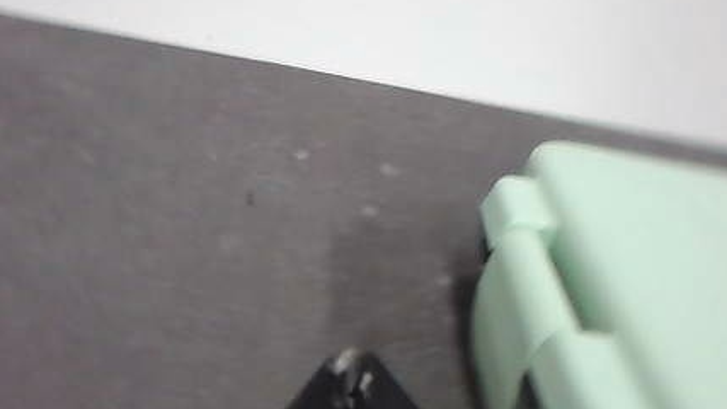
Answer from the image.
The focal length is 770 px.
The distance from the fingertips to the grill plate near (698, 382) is 167 mm.
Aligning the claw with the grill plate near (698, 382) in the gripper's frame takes 109 mm right and 71 mm down.
